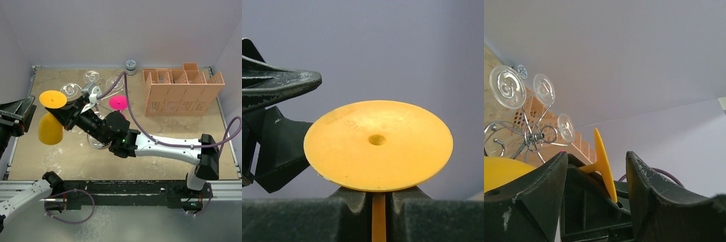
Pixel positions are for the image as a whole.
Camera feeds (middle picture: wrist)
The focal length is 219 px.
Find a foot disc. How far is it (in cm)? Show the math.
Pixel: (377, 144)
Edge pixels: (303, 145), (452, 145)
Size in pixels = 452 - 303 = 149 px
Real size ~ 7.0 cm
Distance = focal length * real size / size in pixels = 219 * 7.0 / 149 = 10.3 cm
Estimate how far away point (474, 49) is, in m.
0.569
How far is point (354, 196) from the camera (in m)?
0.080
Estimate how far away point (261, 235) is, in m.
0.032
